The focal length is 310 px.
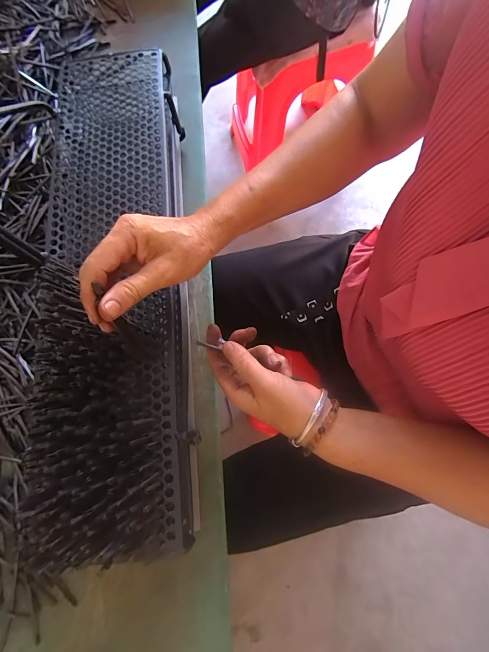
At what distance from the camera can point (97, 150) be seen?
15.14 inches

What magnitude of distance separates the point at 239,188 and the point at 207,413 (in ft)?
0.833

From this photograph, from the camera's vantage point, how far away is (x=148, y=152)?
0.380 meters

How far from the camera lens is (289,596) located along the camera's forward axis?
0.840m

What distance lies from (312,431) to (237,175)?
3.886 feet

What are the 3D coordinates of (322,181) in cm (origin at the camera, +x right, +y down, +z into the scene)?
(8.0, -14.9, 31.9)

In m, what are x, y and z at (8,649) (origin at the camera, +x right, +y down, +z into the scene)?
(-0.249, 0.340, 0.326)

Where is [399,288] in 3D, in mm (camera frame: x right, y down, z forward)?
(128, -31, 255)

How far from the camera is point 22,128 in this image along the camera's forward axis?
1.602ft

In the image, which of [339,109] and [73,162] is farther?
[73,162]

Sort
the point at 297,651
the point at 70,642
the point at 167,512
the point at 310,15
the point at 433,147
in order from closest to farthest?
the point at 433,147 < the point at 167,512 < the point at 70,642 < the point at 310,15 < the point at 297,651

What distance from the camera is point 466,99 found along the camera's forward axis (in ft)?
0.633

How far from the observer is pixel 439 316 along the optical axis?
0.227 m

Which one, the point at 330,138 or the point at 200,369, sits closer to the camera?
the point at 330,138

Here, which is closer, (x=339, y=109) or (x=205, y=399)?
(x=339, y=109)

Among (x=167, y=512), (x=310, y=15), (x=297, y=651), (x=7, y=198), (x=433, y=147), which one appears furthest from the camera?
(x=297, y=651)

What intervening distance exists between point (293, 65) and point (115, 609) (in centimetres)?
105.9

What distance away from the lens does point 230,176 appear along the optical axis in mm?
1204

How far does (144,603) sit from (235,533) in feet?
0.501

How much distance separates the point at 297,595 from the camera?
0.843 metres

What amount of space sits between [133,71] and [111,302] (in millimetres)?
373

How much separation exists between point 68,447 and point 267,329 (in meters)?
0.281

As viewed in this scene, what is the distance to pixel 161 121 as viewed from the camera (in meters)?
0.389
